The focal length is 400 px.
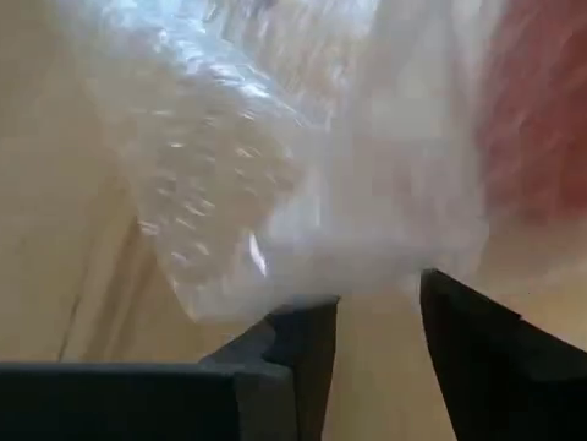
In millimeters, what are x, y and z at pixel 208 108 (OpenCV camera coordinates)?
(-33, -44, 161)

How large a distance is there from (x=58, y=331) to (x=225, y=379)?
102 mm

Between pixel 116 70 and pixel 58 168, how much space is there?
0.172 ft

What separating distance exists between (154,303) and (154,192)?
0.041 m

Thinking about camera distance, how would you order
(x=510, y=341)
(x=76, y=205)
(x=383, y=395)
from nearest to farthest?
(x=510, y=341)
(x=383, y=395)
(x=76, y=205)

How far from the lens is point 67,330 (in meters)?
0.118

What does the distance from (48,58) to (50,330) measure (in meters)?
0.119

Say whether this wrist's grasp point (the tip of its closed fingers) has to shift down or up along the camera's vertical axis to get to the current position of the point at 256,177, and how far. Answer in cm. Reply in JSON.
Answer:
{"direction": "up", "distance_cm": 3.6}

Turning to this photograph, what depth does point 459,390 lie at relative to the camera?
78 millimetres

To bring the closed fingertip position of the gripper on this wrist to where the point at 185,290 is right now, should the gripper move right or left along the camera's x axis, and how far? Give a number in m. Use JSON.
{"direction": "left", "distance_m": 0.055}

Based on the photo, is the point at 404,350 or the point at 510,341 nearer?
the point at 510,341

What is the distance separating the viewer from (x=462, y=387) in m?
0.076

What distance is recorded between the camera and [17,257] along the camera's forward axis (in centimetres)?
12.9

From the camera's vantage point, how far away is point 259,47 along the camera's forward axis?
0.586ft

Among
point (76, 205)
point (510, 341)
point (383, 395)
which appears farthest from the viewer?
point (76, 205)

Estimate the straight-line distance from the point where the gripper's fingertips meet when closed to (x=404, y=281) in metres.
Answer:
0.024

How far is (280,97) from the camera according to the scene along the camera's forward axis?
164 millimetres

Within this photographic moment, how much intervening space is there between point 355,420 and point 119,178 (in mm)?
112

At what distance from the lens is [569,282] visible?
12.8cm

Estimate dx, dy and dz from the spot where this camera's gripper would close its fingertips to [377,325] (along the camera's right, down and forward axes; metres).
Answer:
(0.004, 0.012, 0.013)

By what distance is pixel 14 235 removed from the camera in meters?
0.133

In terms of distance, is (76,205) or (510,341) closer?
(510,341)

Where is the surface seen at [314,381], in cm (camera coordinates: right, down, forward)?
(0.4, 3.2, 7.8)

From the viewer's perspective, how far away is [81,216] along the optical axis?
0.138 m

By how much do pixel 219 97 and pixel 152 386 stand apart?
144 millimetres

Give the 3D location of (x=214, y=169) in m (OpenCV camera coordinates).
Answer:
(-0.028, -0.019, 0.149)

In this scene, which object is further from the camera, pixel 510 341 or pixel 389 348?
pixel 389 348
